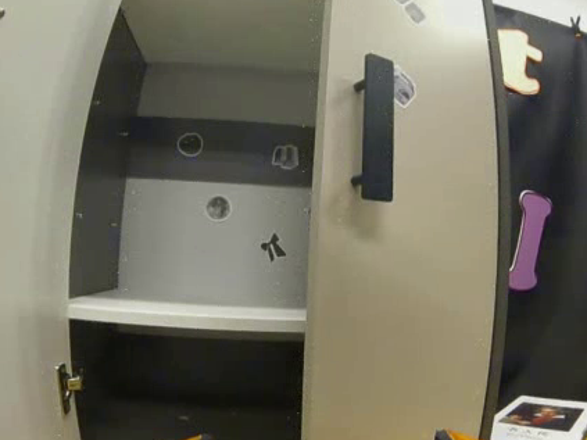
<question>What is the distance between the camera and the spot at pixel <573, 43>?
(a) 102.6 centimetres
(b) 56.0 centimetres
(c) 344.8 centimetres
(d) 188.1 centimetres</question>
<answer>(a)</answer>
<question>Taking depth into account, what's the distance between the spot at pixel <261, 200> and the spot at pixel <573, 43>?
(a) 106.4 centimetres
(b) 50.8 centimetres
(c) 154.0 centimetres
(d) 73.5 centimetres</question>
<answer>(a)</answer>
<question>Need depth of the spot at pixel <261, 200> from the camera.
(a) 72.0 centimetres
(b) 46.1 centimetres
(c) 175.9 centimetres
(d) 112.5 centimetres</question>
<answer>(a)</answer>
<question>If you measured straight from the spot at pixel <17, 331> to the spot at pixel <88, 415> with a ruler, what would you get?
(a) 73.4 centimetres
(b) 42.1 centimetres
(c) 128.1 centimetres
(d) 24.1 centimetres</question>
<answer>(d)</answer>
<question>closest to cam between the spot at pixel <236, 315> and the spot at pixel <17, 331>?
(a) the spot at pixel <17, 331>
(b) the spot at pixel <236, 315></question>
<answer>(a)</answer>
